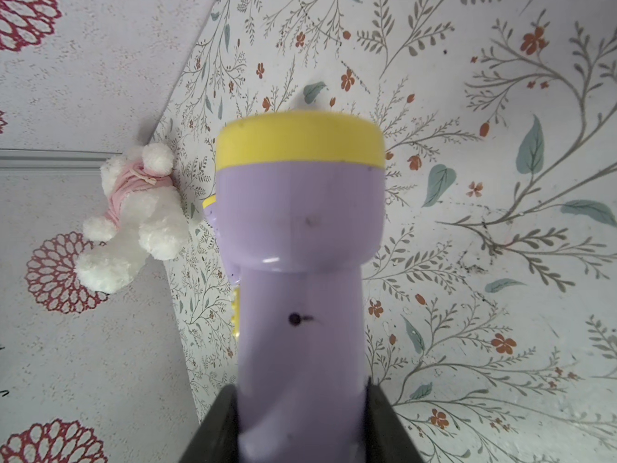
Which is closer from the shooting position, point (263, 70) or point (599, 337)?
point (599, 337)

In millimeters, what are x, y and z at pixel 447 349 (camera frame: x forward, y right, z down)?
(252, 111, 88)

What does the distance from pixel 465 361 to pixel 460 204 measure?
11.3cm

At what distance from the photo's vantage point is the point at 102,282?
466mm

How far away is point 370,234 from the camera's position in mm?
86

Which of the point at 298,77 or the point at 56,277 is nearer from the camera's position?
the point at 298,77

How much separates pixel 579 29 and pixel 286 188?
208 mm

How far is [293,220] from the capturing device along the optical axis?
7.8cm

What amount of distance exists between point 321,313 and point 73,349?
0.77 metres

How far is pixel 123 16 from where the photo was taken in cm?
45.4

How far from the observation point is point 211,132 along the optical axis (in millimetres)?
490

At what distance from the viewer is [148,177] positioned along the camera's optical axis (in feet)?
1.88

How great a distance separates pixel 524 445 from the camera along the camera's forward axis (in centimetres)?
22.1

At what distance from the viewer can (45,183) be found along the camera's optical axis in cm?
67.8

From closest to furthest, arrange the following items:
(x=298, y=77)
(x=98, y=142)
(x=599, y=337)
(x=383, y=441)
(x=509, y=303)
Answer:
(x=383, y=441)
(x=599, y=337)
(x=509, y=303)
(x=298, y=77)
(x=98, y=142)

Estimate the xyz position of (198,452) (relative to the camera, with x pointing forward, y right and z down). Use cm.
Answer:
(6.7, -2.4, 4.5)

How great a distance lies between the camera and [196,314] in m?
0.62

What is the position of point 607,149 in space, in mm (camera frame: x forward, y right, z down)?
(174, 164, -42)

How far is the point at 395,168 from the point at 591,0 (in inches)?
5.59

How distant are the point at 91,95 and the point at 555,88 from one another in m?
0.69

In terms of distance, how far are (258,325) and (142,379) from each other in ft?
2.53

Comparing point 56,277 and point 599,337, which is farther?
point 56,277

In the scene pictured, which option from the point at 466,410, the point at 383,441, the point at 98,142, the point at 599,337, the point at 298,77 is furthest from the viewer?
the point at 98,142
